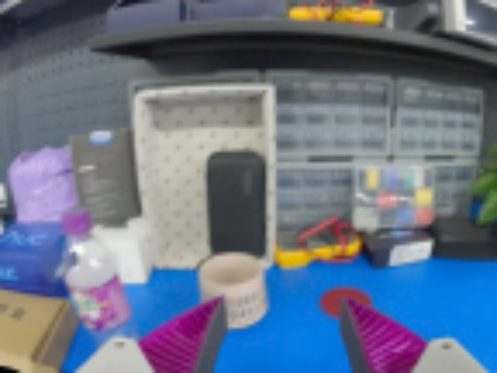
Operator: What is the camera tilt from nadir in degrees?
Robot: 73°
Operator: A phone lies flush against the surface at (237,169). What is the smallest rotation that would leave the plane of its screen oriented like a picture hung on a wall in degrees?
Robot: 0°
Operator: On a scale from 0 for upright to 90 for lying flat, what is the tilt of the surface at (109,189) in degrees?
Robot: 3°
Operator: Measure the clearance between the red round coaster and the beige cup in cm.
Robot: 9.0 cm
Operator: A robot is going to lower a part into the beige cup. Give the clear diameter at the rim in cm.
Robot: 8.7 cm
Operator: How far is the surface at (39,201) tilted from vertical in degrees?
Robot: 7°
